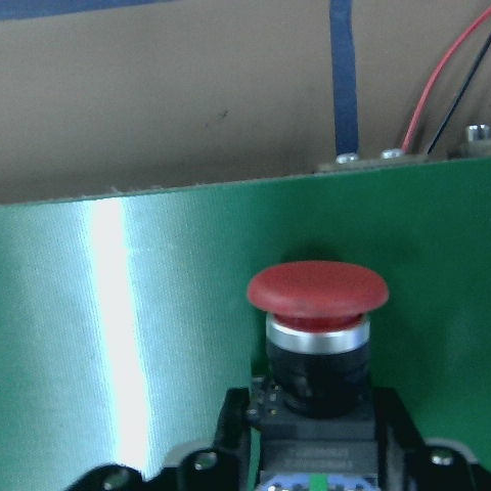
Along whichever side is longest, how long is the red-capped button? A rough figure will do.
approx. 4 cm
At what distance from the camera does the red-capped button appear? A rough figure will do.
approx. 13 cm
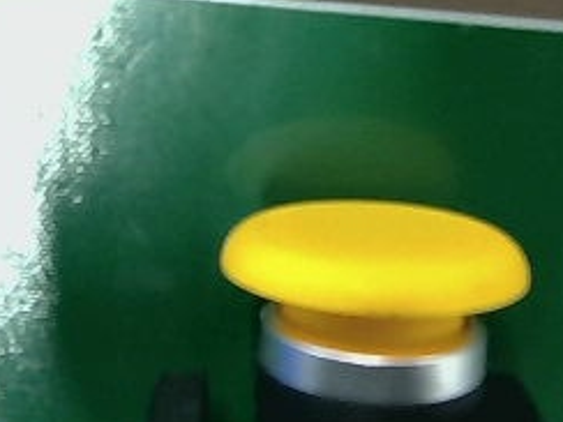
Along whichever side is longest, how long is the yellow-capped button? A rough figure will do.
approx. 4 cm
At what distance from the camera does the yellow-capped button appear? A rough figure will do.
approx. 13 cm
